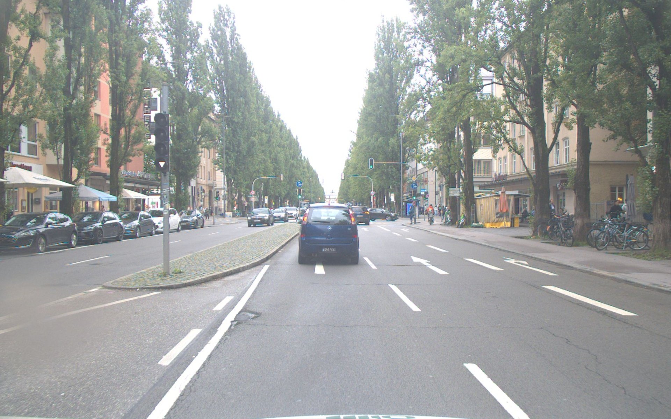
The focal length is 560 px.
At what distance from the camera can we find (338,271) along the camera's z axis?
543 inches

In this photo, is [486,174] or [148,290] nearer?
[148,290]

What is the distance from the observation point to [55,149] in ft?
111

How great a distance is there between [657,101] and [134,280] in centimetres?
1597

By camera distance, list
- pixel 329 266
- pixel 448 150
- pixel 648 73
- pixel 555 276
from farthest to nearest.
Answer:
pixel 448 150, pixel 648 73, pixel 329 266, pixel 555 276

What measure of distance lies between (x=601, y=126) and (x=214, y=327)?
1622 centimetres

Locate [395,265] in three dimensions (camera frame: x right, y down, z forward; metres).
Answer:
(1.47, 1.54, 15.37)

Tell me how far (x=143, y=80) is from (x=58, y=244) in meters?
23.1

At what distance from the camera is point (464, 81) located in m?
26.5

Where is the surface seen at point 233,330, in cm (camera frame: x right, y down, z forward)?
(-135, 150, 712)

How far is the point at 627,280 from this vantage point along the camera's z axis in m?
12.6

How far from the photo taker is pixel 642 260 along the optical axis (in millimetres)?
16019

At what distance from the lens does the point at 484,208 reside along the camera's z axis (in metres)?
41.0

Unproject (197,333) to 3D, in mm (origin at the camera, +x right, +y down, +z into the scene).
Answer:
(-1745, 1480, 6857)

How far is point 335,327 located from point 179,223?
33303mm

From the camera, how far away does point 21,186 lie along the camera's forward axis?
33.3m

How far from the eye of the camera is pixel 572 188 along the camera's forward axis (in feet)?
76.7

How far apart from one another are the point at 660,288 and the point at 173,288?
380 inches

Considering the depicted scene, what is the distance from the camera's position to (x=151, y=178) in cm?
6016

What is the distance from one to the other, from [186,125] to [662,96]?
4805cm

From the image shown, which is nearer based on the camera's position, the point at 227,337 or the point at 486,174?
the point at 227,337

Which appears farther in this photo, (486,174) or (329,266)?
(486,174)

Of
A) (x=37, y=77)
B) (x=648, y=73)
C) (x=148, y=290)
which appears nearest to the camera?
(x=148, y=290)
